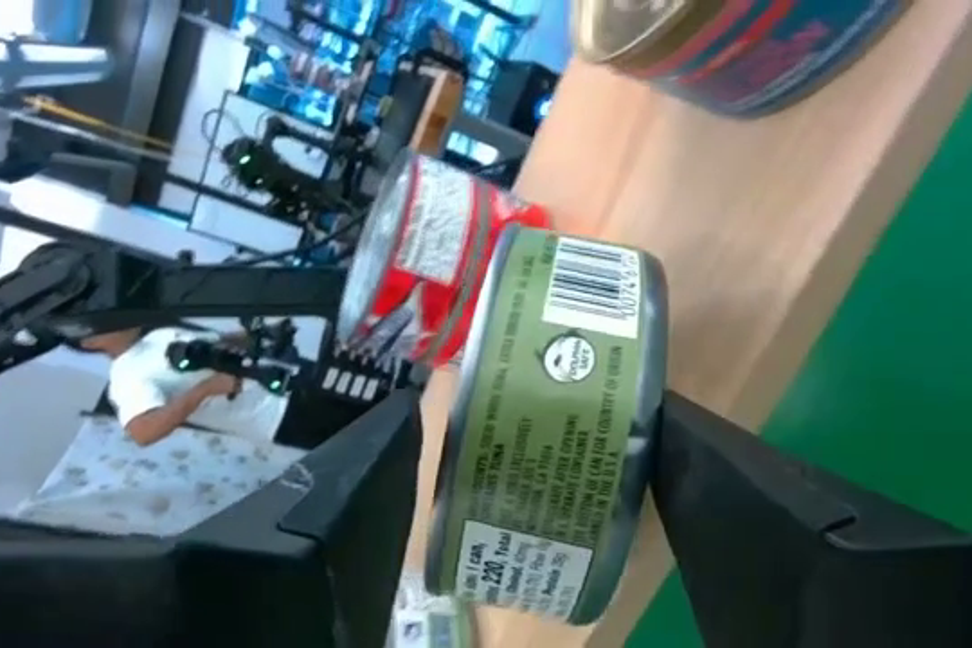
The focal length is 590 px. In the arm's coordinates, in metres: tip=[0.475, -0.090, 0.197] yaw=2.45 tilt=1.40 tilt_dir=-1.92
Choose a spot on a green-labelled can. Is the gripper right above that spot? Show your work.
Green-labelled can: pixel (544, 432)
Going straight down, the gripper lands at: (545, 419)
Gap right in the image ~ 0.006 m
Gap up in the image ~ -0.009 m
Image right, in the arm's axes = (cos(yaw), sin(yaw)) = (cos(2.45), sin(2.45)) = (-0.770, 0.638)
Image up, in the arm's axes = (-sin(yaw), cos(yaw)) = (-0.638, -0.770)
Move = gap right * image right + gap up * image up = 0.006 * (-0.770, 0.638) + (-0.009) * (-0.638, -0.770) = (0.001, 0.011) m
Goal = tip + move = (0.475, -0.090) + (0.001, 0.011) = (0.476, -0.079) m
Distance to move = sqrt(0.001**2 + 0.011**2) = 0.011 m
Lined up (within 0.02 m)? 0.011 < 0.02, so yes
